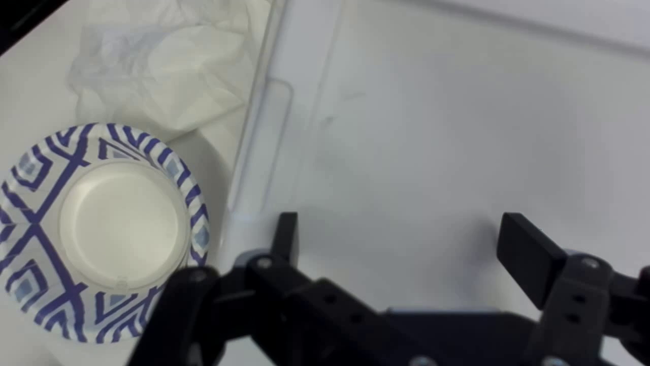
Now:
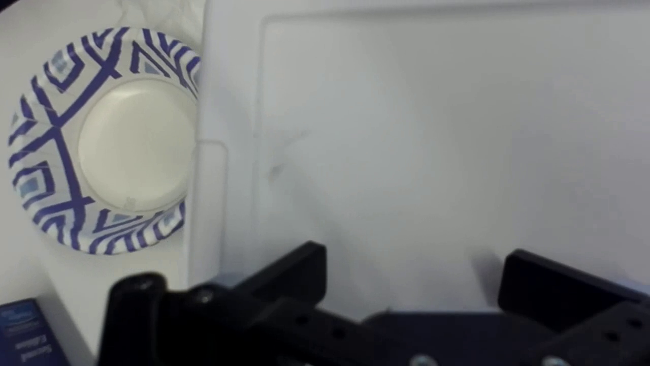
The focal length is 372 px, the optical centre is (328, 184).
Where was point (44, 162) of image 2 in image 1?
[31, 261]
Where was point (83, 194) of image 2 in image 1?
[75, 281]
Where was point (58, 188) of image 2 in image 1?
[50, 283]
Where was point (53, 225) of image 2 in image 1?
[56, 324]
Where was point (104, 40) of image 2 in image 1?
[70, 139]
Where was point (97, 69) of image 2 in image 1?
[65, 163]
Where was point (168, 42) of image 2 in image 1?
[136, 137]
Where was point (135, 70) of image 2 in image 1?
[103, 157]
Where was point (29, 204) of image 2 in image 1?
[27, 308]
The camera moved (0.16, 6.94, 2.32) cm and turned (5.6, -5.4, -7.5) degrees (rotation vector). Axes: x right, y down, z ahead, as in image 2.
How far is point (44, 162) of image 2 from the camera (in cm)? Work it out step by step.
Same point in image 1: (31, 261)
Lens distortion: small
With the camera's turn undone = (31, 261) rotated by (-5.6, 5.4, 7.5) degrees = (70, 257)
Parallax in y = 257 - 162 = 95 px
Pixels from centre = 257 - 184 = 73 px
Depth = (focal length * move down - pixels from centre * move ahead) / parallax = (372 * 6.94 - 73 * 2.32) / 95 = (2581.68 - 169.36) / 95 = 2412.32 / 95 = 25.4 cm
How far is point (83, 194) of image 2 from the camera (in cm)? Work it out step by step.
Same point in image 1: (75, 281)
Lens distortion: small
With the camera's turn undone = (75, 281) rotated by (-5.6, 5.4, 7.5) degrees = (106, 283)
Parallax in y = 283 - 194 = 89 px
Pixels from centre = 283 - 184 = 99 px
Depth = (focal length * move down - pixels from centre * move ahead) / parallax = (372 * 6.94 - 99 * 2.32) / 89 = (2581.68 - 229.68) / 89 = 2352 / 89 = 26.4 cm
